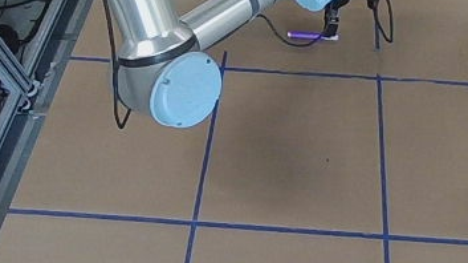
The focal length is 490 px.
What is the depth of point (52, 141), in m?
1.131
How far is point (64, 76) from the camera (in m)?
1.236
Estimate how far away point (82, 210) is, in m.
1.040
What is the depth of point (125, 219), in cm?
102.8
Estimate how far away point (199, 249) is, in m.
0.993
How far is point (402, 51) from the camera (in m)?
1.291
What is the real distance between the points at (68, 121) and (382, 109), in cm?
75.2
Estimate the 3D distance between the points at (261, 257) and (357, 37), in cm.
62.4
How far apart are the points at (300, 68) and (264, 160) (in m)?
0.273
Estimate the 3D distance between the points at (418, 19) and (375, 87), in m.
0.273
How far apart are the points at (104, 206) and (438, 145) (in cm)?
75.4
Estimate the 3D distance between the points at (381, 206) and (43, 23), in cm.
192.6
